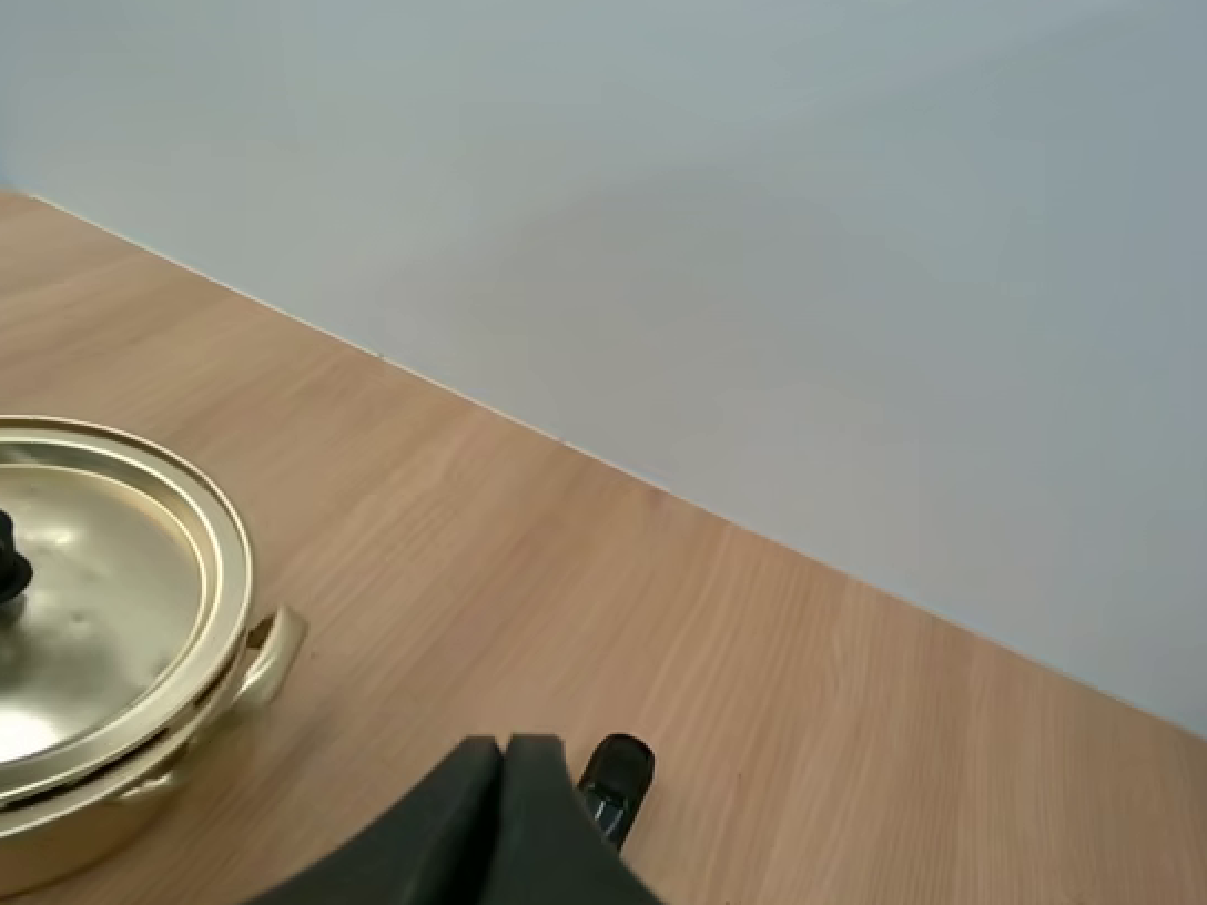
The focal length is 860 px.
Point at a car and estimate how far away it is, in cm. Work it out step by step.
Pixel: (615, 781)
Endpoints: (582, 773), (643, 801)
Size in the image = √((643 − 582)² + (801 − 773)²) = 67 px
Real size ≈ 2.7 cm
Distance = focal length × real size / size in the image = 860 × 2.7 / 67 = 34.7 cm
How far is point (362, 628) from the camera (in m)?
0.410
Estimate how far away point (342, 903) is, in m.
0.067
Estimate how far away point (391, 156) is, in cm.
49.4
